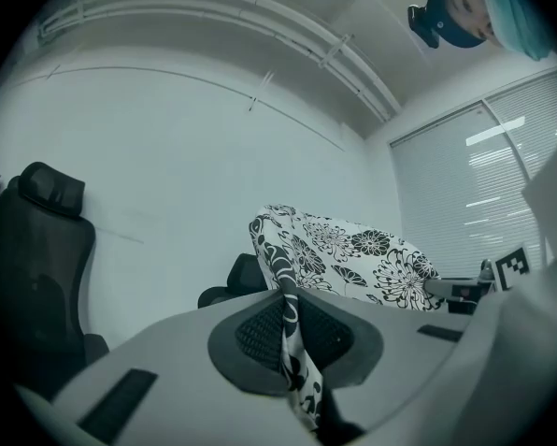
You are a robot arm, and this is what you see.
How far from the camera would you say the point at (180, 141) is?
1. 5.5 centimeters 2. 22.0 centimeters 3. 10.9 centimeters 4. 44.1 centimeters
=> 4
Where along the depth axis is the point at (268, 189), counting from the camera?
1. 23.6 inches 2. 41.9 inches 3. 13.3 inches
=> 1
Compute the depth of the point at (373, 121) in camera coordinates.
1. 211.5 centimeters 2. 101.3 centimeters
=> 2
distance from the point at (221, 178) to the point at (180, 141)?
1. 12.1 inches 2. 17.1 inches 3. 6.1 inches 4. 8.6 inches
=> 4
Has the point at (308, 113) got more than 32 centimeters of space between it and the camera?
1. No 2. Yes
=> 2
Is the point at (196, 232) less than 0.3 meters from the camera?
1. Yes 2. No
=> 2
